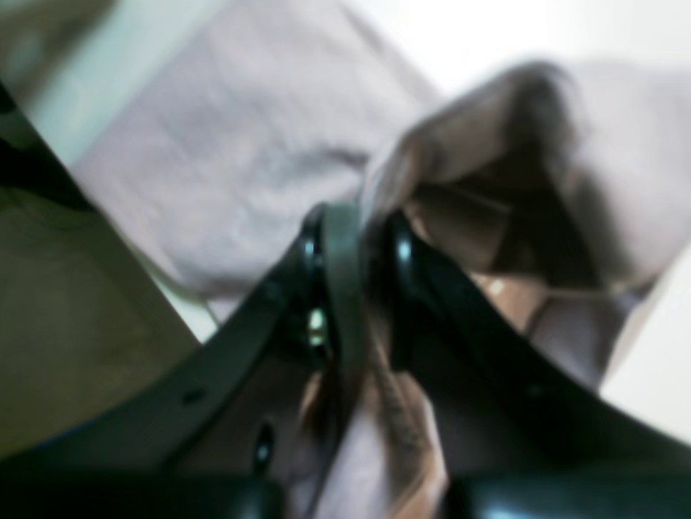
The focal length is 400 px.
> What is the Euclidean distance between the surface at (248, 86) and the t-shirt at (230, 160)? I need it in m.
Roughly 0.037 metres.
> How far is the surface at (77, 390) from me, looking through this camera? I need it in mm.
Roughly 1034 millimetres.
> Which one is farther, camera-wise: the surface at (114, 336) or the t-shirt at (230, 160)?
The surface at (114, 336).
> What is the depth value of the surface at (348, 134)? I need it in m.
Roughly 0.193 metres.
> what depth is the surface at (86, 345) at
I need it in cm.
Roughly 102.4 centimetres.
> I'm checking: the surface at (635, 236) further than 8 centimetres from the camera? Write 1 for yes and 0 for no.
1
